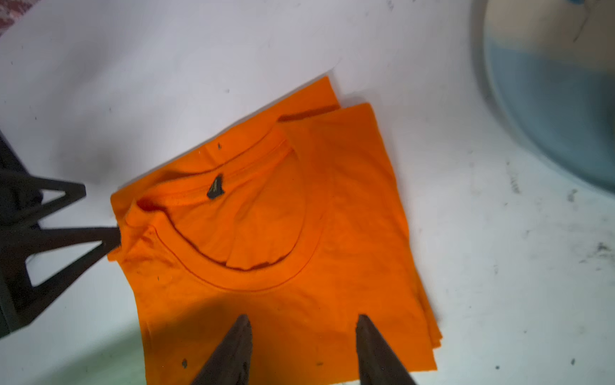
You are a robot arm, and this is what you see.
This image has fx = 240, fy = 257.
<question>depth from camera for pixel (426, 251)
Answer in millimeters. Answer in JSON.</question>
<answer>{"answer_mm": 180}</answer>
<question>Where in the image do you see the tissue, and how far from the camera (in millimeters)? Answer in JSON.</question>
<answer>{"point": null, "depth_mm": null}</answer>
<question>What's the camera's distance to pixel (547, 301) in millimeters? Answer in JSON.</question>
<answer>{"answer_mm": 162}</answer>
